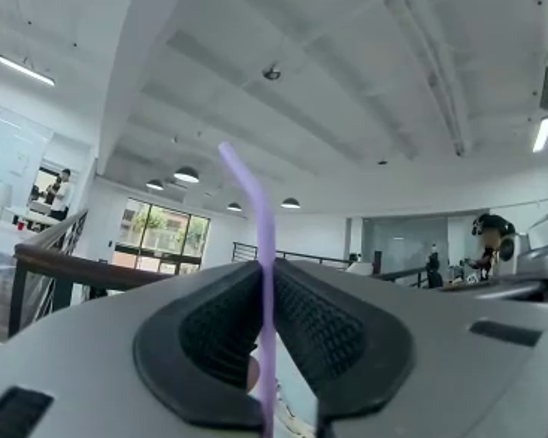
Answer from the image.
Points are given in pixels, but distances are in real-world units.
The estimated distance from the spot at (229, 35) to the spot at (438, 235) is 6.16 metres.
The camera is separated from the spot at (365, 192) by 5.92 metres.
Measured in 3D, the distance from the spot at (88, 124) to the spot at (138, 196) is 2.95 metres.
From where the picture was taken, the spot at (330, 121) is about 4.15 metres away.
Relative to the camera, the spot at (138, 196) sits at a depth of 6.36 metres.
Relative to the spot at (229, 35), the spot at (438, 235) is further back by 2.78 metres.
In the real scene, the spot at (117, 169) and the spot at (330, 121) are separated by 6.18 metres, point to point.
